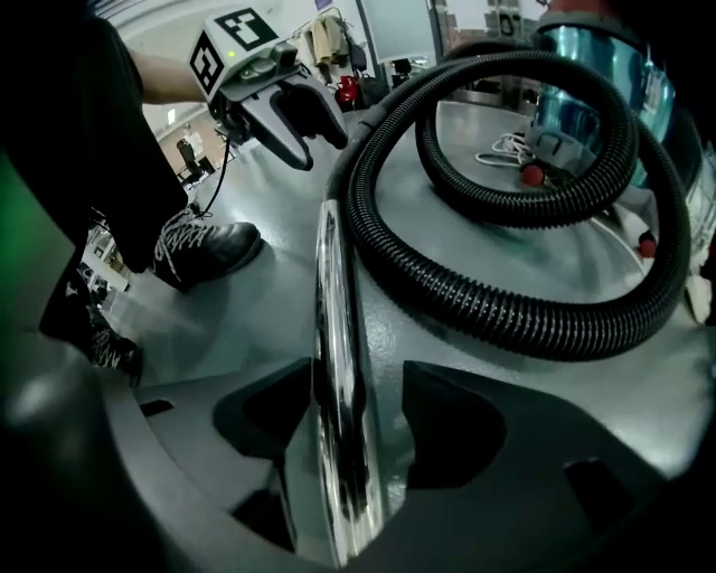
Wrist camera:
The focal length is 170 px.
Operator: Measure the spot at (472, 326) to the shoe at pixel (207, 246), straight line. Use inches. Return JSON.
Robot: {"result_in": 14.6}
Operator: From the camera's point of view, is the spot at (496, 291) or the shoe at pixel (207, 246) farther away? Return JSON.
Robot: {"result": "shoe at pixel (207, 246)"}
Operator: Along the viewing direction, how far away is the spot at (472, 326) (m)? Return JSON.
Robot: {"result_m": 0.113}
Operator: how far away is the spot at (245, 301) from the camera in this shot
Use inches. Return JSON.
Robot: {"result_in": 7.7}
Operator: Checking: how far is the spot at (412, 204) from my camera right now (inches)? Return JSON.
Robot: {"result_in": 9.0}
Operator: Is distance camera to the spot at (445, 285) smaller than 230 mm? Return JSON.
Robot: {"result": true}
